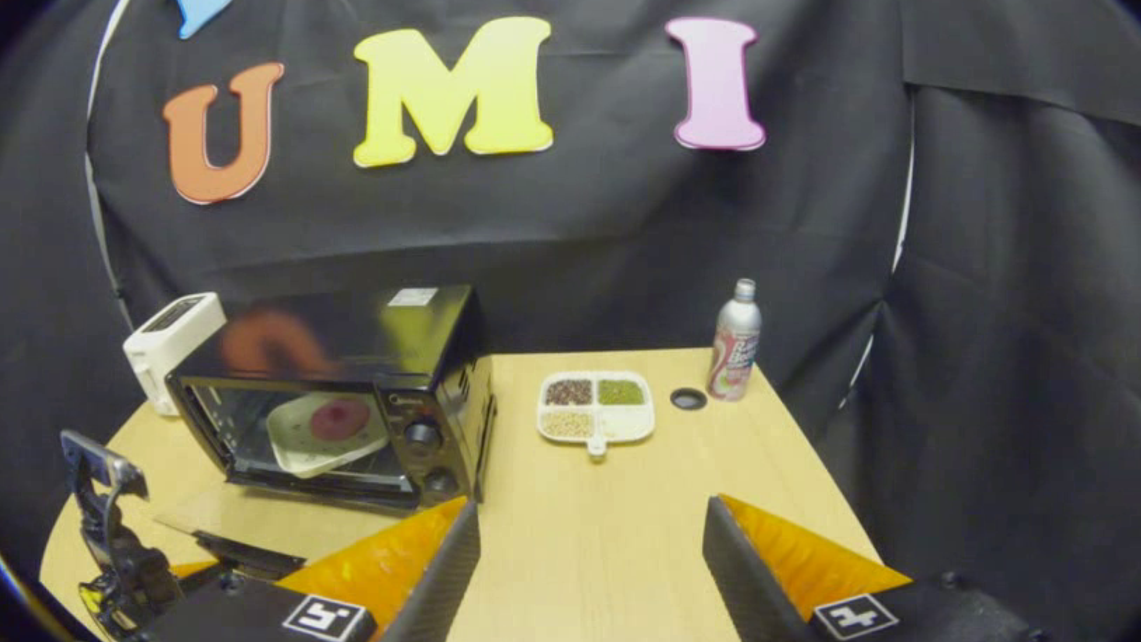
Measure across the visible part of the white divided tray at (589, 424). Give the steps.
True span: about 15.5 cm
Edges: (537, 414), (653, 414)
Apparent span = 653 - 537 = 116 px
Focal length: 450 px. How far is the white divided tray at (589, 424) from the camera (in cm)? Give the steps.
Depth = focal length * true span / apparent span = 450 * 15.5 / 116 = 60.1 cm
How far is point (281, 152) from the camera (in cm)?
61.0
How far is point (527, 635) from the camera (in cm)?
30.0
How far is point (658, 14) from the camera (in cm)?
58.1
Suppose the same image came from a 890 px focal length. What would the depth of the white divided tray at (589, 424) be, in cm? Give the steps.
Depth = focal length * true span / apparent span = 890 * 15.5 / 116 = 118.9 cm
